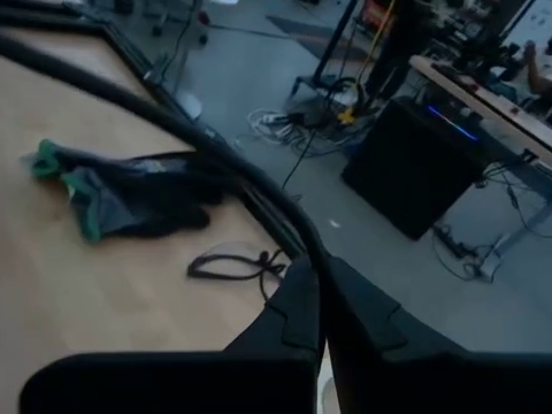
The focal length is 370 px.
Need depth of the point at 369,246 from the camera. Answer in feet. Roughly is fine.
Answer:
7
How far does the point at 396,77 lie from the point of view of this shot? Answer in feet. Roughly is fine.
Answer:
9
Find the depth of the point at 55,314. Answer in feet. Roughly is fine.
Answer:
1
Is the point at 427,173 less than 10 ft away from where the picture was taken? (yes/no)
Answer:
Yes.
